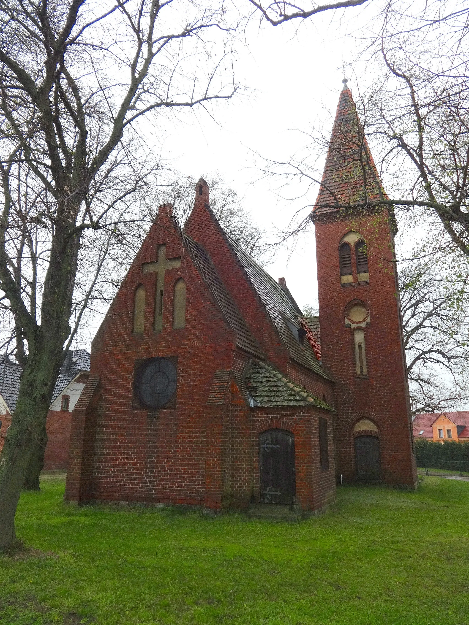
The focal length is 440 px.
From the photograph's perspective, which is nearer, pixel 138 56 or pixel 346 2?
pixel 346 2

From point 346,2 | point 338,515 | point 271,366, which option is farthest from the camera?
point 271,366

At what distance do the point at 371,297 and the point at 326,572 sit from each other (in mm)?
14062

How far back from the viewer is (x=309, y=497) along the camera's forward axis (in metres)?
10.8

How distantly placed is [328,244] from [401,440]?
9107 mm

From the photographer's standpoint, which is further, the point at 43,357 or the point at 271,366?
the point at 271,366

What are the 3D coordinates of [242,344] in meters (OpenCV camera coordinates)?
(0.24, 0.92, 12.55)

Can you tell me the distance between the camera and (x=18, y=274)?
35.2ft

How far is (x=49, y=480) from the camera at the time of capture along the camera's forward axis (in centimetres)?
2031

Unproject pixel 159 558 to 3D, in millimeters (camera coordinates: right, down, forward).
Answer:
(-1232, 4068, 7293)

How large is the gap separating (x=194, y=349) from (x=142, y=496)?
4158 millimetres

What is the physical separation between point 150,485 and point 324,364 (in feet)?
33.3

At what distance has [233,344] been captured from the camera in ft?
39.0

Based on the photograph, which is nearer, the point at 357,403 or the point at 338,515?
the point at 338,515

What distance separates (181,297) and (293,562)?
7848 millimetres

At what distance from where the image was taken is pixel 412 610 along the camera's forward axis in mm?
5445

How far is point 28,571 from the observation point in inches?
257

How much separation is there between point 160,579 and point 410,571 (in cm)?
393

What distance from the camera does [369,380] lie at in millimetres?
18609

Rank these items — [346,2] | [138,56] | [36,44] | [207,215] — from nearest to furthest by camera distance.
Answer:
[346,2] → [36,44] → [138,56] → [207,215]

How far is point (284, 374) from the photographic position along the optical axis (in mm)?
13461

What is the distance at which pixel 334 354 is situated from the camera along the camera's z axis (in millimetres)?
19484

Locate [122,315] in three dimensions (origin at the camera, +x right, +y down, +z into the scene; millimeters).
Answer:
(-3464, 106, 13664)
